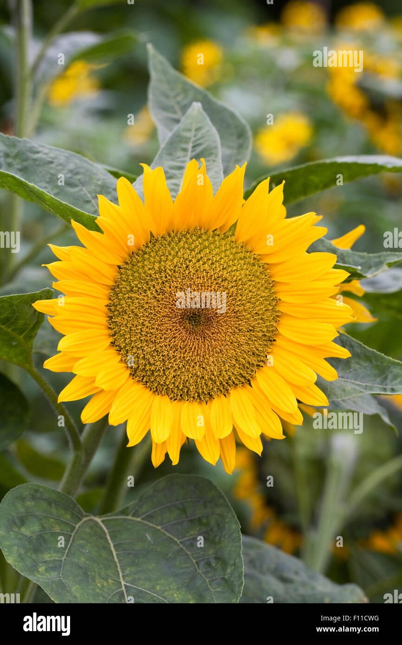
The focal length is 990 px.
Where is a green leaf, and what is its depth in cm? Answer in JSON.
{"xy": [179, 102], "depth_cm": 64.7}
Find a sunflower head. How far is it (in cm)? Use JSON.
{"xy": [197, 314], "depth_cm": 57.0}
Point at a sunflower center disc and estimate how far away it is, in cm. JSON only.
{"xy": [191, 316], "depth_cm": 57.0}
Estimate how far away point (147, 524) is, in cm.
57.5
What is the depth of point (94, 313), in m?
0.55
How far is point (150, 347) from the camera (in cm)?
56.0
